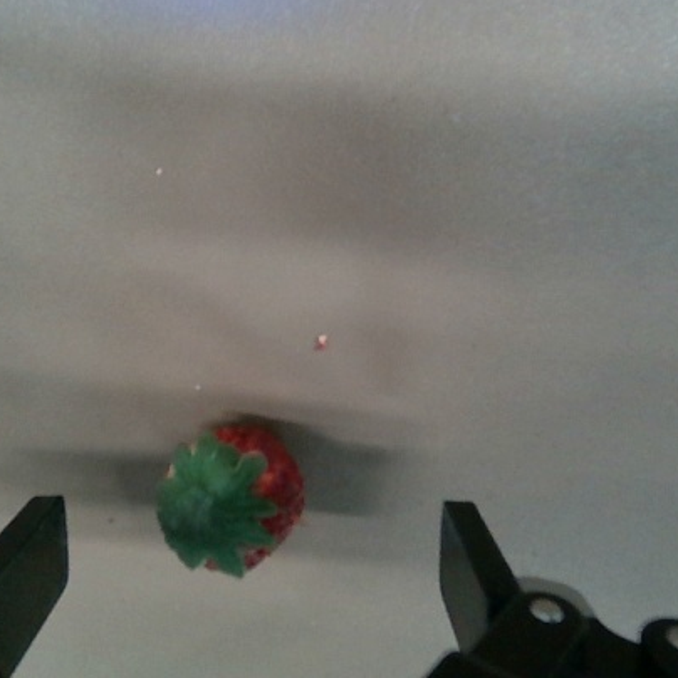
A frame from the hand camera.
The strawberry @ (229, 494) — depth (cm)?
~13.6 centimetres
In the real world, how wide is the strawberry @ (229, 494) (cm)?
~3.2 centimetres
